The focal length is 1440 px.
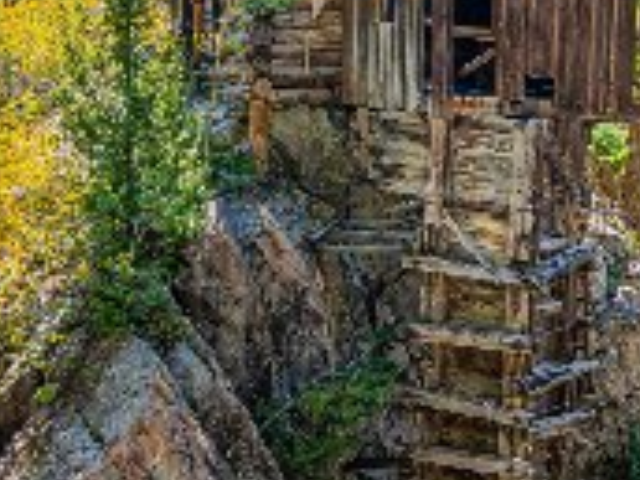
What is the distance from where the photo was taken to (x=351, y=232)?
24834mm

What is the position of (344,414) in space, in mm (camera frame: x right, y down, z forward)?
(346, 2689, 22412)

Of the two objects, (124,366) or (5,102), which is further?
(5,102)

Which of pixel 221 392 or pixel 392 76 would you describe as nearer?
pixel 221 392

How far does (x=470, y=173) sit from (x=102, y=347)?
745 cm

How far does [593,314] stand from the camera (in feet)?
83.9

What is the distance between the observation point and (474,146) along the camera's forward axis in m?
24.4

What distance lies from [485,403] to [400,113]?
17.6 feet

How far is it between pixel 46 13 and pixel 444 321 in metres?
9.81

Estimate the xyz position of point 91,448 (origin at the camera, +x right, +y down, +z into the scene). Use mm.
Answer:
(-3037, 2760, 18953)

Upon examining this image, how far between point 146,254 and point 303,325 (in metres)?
3.25

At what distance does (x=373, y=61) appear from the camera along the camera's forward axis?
83.6 feet

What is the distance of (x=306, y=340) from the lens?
23095 millimetres

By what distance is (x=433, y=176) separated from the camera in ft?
78.9

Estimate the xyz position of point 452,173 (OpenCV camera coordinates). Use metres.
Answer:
(2.18, -1.13, 24.42)

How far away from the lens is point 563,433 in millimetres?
24259

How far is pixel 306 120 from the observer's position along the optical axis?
26022 millimetres

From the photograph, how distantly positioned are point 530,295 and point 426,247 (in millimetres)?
1884

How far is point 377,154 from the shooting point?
25.8m

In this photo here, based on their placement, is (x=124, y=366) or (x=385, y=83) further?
(x=385, y=83)

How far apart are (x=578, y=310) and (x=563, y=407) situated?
166cm
